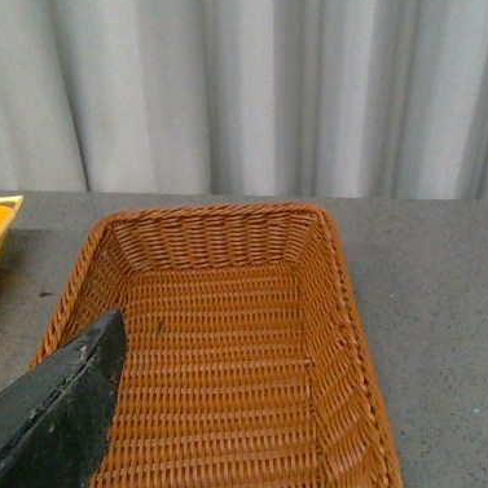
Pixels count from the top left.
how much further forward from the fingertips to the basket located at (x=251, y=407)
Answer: Around 7.4 in forward.
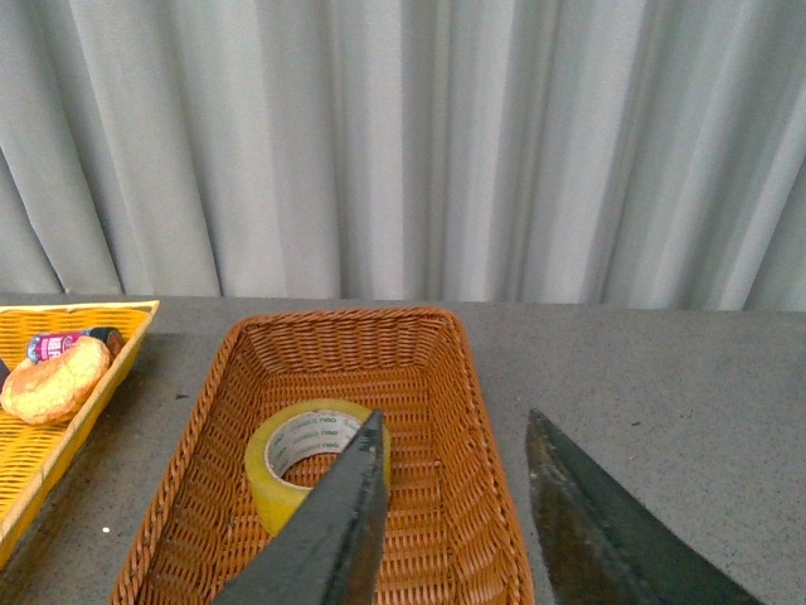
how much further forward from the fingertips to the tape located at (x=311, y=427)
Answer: Around 9.3 in forward.
